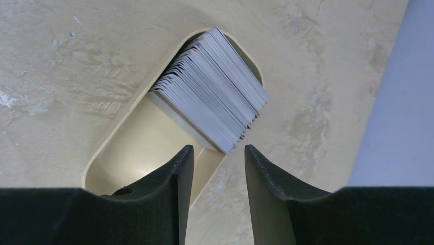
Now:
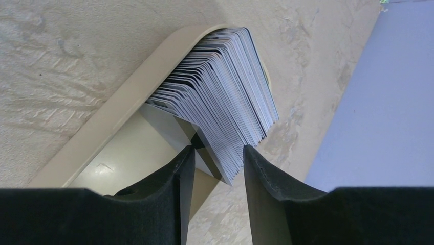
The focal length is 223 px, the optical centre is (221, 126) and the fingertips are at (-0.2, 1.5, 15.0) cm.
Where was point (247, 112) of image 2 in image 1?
[232, 92]
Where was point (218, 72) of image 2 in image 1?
[197, 62]
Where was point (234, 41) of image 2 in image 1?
[207, 38]
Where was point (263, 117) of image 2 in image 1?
[251, 97]
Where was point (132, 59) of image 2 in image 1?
[155, 64]
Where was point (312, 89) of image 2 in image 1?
[336, 74]
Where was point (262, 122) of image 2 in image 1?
[251, 101]
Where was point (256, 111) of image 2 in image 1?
[242, 92]
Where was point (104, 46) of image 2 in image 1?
[135, 58]
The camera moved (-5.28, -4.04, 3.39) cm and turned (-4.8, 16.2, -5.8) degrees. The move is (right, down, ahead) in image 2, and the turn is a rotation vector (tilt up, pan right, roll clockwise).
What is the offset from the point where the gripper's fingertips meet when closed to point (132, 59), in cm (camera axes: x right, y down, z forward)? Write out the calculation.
Match in image 1: (155, 64)
Lens distortion: small
Corrected for the turn = (155, 64) rotated by (4.8, -16.2, 5.8) degrees = (84, 22)
Parallax in x = 84 - 132 = -48 px
Pixels from centre = 84 - 221 = -137 px
Depth = (focal length * move right - pixels from centre * move ahead) / parallax = (223 * (-5.28) - (-137) * 3.39) / (-48) = (-1177.44 - (-464.43)) / (-48) = -713.01 / (-48) = 14.9 cm
Right of the camera = (x - centre x) * depth / focal length = (132 - 221) * 14.9 / 223 = -5.9 cm
Down from the camera = (y - centre y) * depth / focal length = (59 - 126) * 14.9 / 223 = -4.5 cm
From the fingertips = (right, down, depth) - fingertips = (-5.9, -4.5, 14.9) - (-0.2, 1.5, 15.0) = (-5.7, -6.0, -0.1) cm
Between the fingers? no
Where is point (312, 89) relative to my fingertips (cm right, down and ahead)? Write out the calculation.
Match in image 1: (336, 74)
Lens distortion: small
Corrected for the turn = (336, 74) rotated by (4.8, -16.2, 5.8) degrees = (271, 68)
Parallax in x = 271 - 312 = -41 px
Pixels from centre = 271 - 221 = 50 px
Depth = (focal length * move right - pixels from centre * move ahead) / parallax = (223 * (-5.28) - 50 * 3.39) / (-41) = (-1177.44 - 169.5) / (-41) = -1346.94 / (-41) = 32.9 cm
Right of the camera = (x - centre x) * depth / focal length = (312 - 221) * 32.9 / 223 = 13.4 cm
Down from the camera = (y - centre y) * depth / focal length = (89 - 126) * 32.9 / 223 = -5.5 cm
From the fingertips = (right, down, depth) - fingertips = (13.4, -5.5, 32.9) - (-0.2, 1.5, 15.0) = (13.6, -7.0, 17.9) cm
Between the fingers? no
